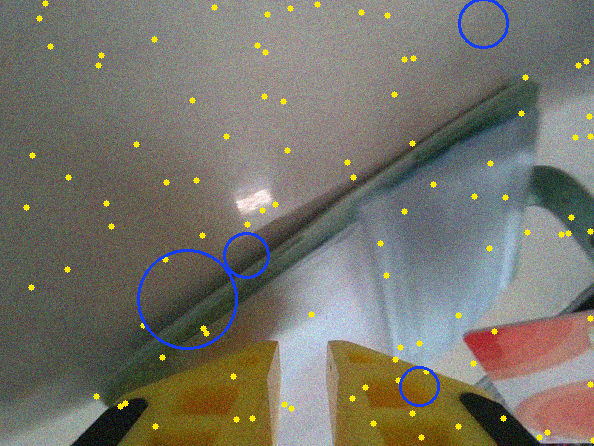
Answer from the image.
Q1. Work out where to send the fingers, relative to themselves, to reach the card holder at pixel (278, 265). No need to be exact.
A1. To get to the card holder at pixel (278, 265): 7 millimeters left, 20 millimeters up and 13 millimeters forward.

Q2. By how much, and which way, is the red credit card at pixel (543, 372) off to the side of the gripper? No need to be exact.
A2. About 78 millimeters right.

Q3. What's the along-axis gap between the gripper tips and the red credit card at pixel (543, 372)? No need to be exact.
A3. 16 millimeters forward.

